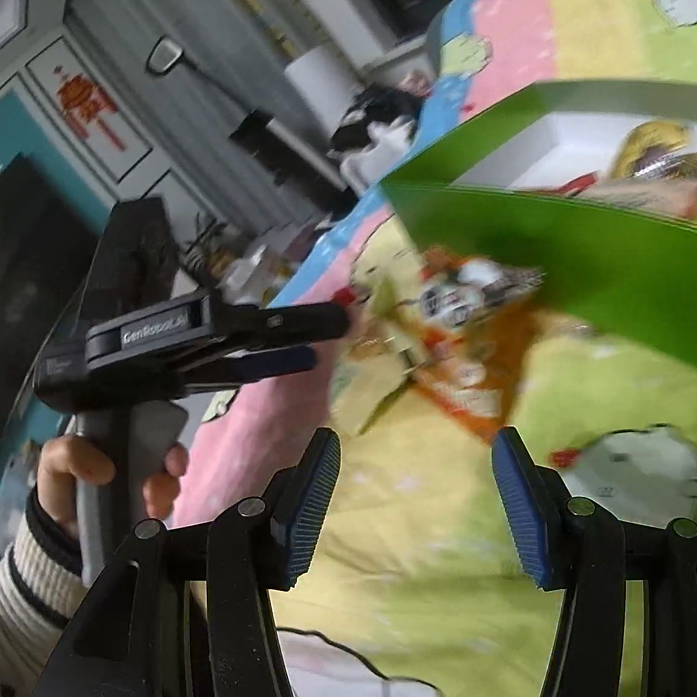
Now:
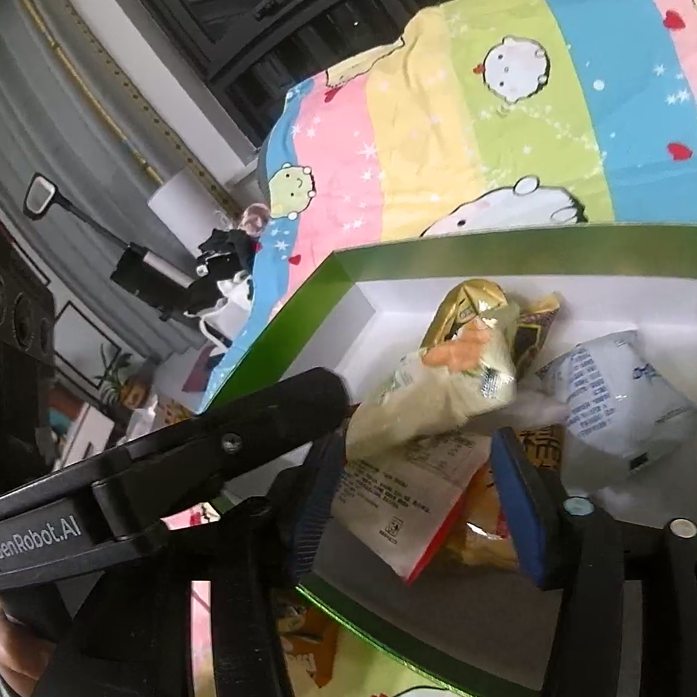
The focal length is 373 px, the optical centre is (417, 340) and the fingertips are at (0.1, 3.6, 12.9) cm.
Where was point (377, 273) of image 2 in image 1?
[573, 107]
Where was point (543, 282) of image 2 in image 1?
out of view
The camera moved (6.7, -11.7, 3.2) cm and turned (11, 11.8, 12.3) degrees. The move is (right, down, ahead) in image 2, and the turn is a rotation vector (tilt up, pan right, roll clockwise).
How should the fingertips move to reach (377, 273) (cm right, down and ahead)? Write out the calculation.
Match in image 1: (573, 107)
Lens distortion: too large to triangulate
Depth by eye ~ 28.5 cm
Right of the camera = (x - centre x) * depth / focal length = (377 - 417) * 28.5 / 373 = -3.1 cm
Down from the camera = (y - centre y) * depth / focal length = (273 - 340) * 28.5 / 373 = -5.1 cm
From the fingertips = (right, down, depth) - fingertips = (-3.1, -5.1, 28.5) - (0.1, 3.6, 12.9) = (-3.2, -8.7, 15.6) cm
Between the fingers? no
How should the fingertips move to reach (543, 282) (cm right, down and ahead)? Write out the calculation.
Match in image 1: out of view, so can't triangulate
Depth by eye ~ 21.1 cm
Right of the camera ~ 7.5 cm
Down from the camera ~ -3.4 cm
From the fingertips = (right, down, depth) - fingertips = (7.5, -3.4, 21.1) - (0.1, 3.6, 12.9) = (7.4, -7.0, 8.2) cm
Between the fingers? no
